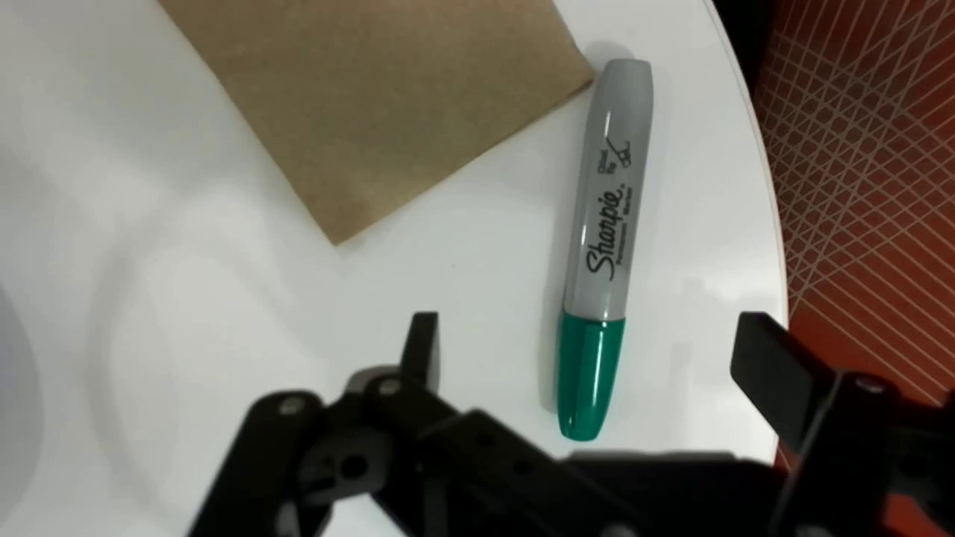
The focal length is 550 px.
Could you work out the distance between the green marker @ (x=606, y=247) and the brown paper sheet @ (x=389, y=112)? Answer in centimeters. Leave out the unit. 8.8
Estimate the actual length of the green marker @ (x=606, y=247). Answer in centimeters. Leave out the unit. 14.1
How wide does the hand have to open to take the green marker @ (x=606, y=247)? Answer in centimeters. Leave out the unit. 2.2
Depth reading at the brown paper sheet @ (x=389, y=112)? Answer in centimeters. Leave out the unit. 18.8
